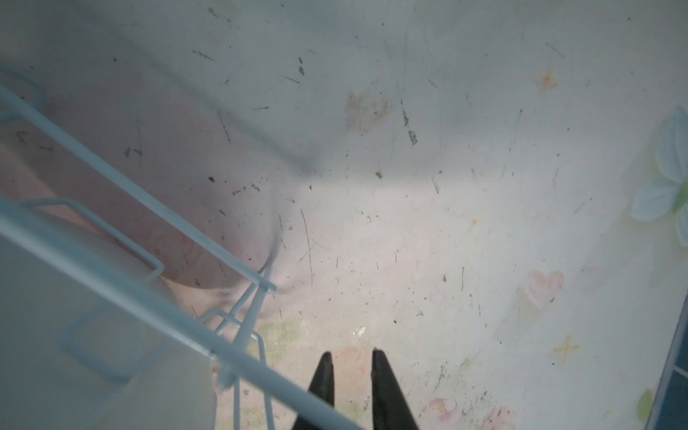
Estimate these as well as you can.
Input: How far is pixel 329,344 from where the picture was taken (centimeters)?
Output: 18.6 cm.
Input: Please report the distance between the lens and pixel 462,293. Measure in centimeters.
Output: 19.2 cm.
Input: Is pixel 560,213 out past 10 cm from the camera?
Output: Yes.
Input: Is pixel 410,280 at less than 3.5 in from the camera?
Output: No.
